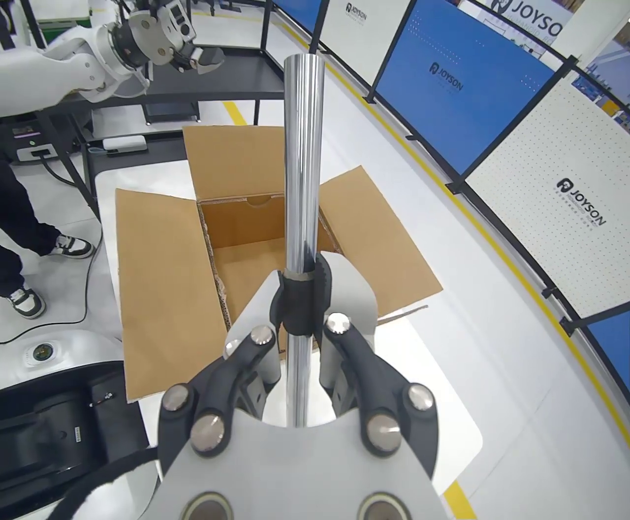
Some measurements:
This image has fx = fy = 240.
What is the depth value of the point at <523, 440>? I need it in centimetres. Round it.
117 centimetres.

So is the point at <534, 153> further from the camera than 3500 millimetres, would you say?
No.

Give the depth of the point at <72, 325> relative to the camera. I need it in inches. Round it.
36 inches.

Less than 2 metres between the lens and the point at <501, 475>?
Yes.

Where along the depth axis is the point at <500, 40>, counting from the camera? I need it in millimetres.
1646 millimetres.

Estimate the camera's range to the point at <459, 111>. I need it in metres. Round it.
2.08 metres.

